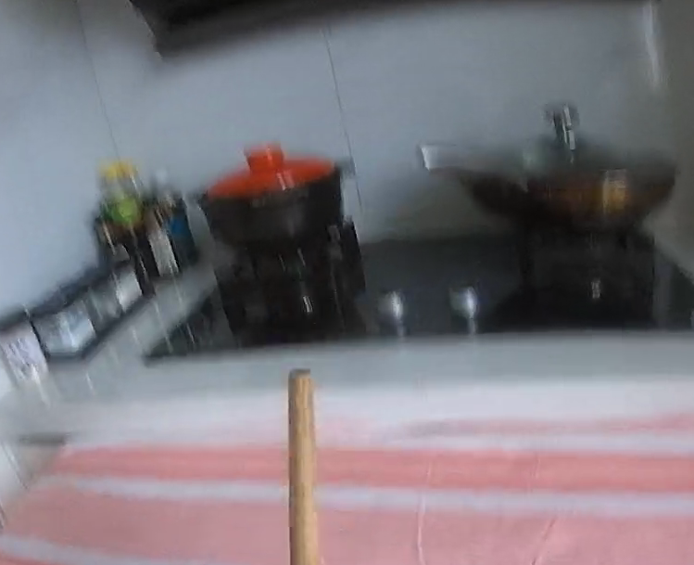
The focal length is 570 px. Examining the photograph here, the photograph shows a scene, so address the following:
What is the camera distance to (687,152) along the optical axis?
92.2 centimetres

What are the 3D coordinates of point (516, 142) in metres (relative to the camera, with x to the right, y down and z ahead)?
(0.307, -0.270, 0.999)

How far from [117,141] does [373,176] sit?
542 mm

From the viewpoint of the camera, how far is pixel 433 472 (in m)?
0.501

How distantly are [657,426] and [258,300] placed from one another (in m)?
0.552

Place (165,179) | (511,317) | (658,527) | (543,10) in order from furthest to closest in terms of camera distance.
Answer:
(165,179)
(543,10)
(511,317)
(658,527)

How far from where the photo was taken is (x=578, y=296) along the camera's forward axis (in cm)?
69.3

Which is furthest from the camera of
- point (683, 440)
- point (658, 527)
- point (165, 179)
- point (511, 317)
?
point (165, 179)

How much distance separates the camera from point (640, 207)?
660 mm

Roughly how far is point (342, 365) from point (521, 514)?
0.262 m

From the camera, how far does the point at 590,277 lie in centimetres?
70.7

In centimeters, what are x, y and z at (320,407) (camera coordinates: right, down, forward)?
(-2.8, 12.8, 57.6)

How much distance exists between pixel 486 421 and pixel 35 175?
82.7 centimetres

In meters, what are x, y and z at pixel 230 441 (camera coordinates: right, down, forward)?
(-0.129, 0.173, 0.600)

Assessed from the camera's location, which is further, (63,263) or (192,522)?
(63,263)

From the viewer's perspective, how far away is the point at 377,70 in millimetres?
1006

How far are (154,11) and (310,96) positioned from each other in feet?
1.084

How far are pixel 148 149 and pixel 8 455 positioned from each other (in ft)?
2.225

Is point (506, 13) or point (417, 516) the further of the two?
point (506, 13)

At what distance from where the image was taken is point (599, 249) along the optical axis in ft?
2.304

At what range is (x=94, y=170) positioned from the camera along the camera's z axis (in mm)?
1053

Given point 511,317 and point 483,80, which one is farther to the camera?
point 483,80

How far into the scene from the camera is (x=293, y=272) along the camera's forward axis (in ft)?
2.722
